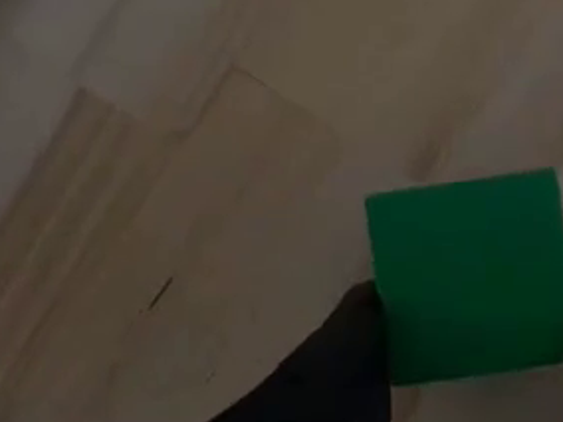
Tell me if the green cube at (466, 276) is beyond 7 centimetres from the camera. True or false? true
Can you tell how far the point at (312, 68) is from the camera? Roughly 13.0 centimetres from the viewpoint.
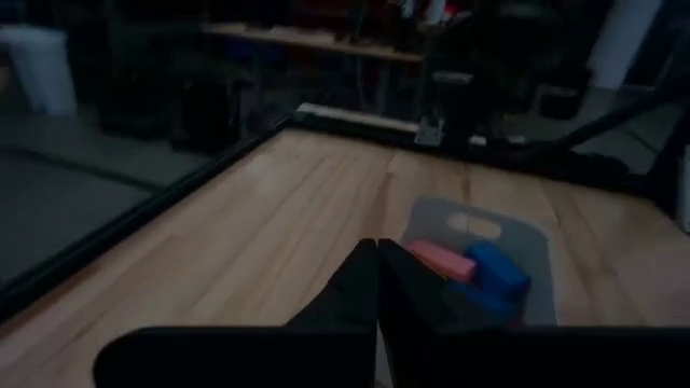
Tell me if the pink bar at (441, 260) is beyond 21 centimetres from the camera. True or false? true
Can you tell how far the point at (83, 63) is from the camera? Roughly 282.1 centimetres from the viewpoint.
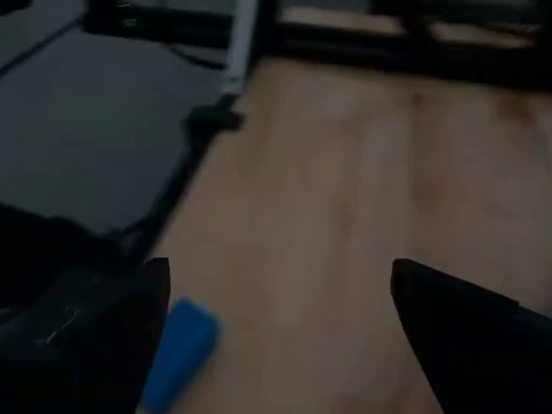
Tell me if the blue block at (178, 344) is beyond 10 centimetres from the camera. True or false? true
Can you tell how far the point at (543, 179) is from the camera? Roughly 37.2 centimetres from the viewpoint.
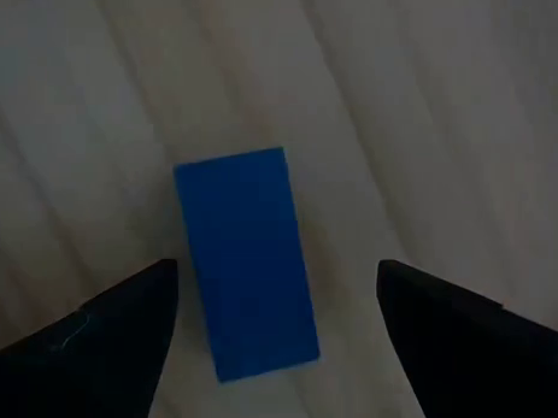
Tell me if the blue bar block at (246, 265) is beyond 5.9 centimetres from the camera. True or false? true
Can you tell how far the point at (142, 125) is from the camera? Roughly 11.4 centimetres from the viewpoint.
